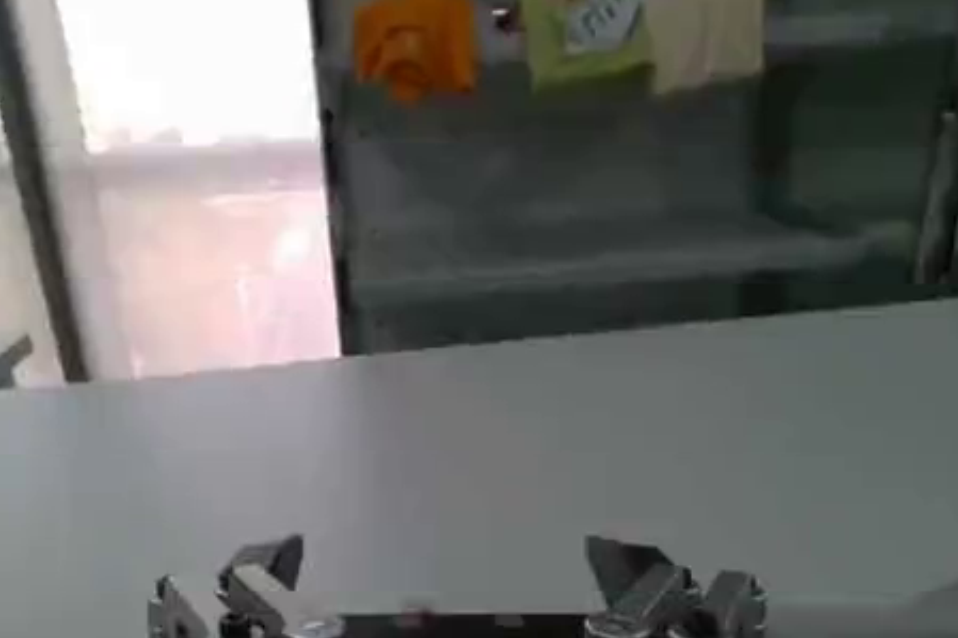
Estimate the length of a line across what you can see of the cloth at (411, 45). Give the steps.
Real size ≈ 17.8 cm
Edges: (355, 45), (474, 45)
Size in the image = 474 - 355 = 119 px
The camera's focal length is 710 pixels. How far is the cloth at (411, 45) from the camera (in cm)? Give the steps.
Depth = focal length × real size / size in the image = 710 × 17.8 / 119 = 106.2 cm
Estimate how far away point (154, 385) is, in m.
0.595
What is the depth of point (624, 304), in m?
1.588
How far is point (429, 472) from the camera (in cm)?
42.2
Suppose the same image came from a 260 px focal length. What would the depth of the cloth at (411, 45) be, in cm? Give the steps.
Depth = focal length × real size / size in the image = 260 × 17.8 / 119 = 38.9 cm
